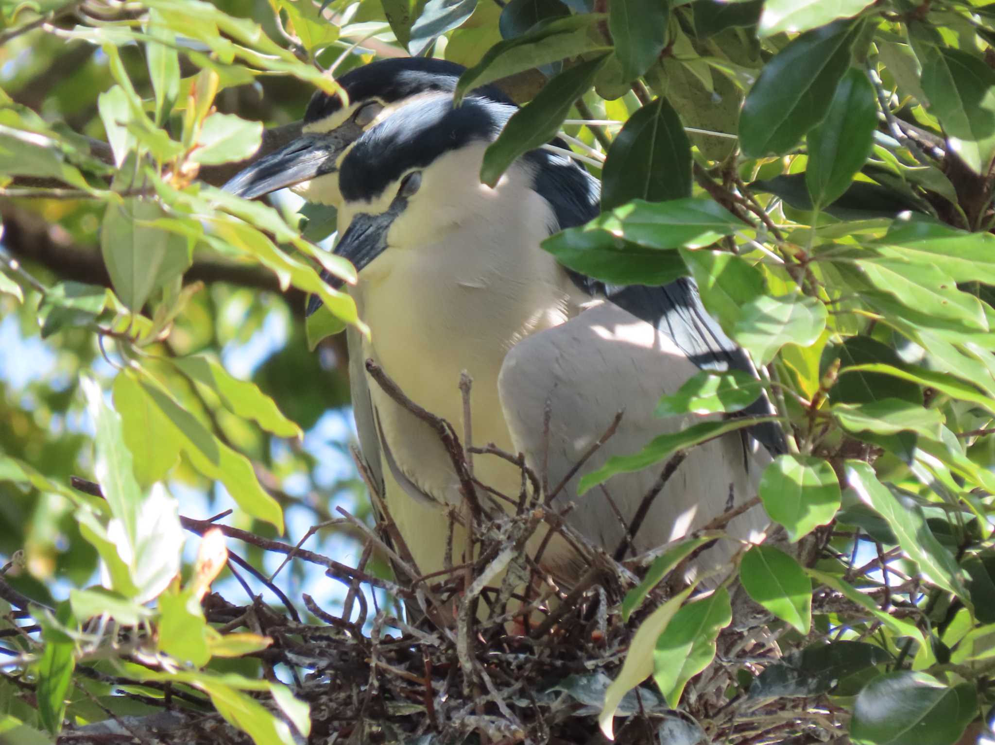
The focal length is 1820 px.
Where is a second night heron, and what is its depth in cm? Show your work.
Location: (507, 331)
Edge pixels: (313, 105), (711, 562)
Span in the image = sqrt((711 - 313)^2 + (562 - 105)^2) = 606 px
Physical span: about 40.7 cm
Distance from the camera = focal length * physical span / span in the image = 1820 * 40.7 / 606 = 122.2 cm
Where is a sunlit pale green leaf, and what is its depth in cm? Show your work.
Location: (841, 137)
Edge pixels: (819, 203), (863, 72)
Span in the image = sqrt((863 - 819)^2 + (203 - 72)^2) = 138 px
Physical span: about 6.7 cm
Distance from the camera = focal length * physical span / span in the image = 1820 * 6.7 / 138 = 88.4 cm
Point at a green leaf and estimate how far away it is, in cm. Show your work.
Location: (667, 448)
Edge pixels: (577, 488), (774, 417)
Span in the image = sqrt((774 - 577)^2 + (488 - 417)^2) = 209 px
Physical span: about 9.7 cm
Distance from the camera = focal length * physical span / span in the image = 1820 * 9.7 / 209 = 84.5 cm
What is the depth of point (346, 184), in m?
1.24
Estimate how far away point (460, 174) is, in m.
1.23
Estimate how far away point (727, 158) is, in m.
1.06
